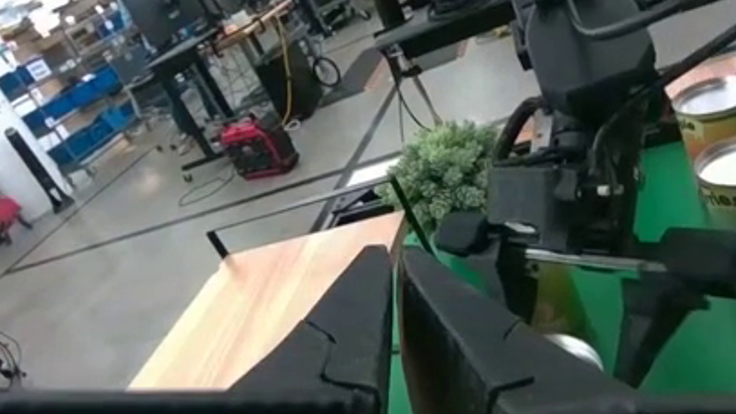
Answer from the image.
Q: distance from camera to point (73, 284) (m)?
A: 3.891 m
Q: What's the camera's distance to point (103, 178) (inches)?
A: 230.6 in
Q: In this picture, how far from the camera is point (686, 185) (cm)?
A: 59.9 cm
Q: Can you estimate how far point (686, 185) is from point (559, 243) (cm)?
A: 33.1 cm
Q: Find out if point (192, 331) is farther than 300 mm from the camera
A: yes
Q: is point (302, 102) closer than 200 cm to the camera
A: no
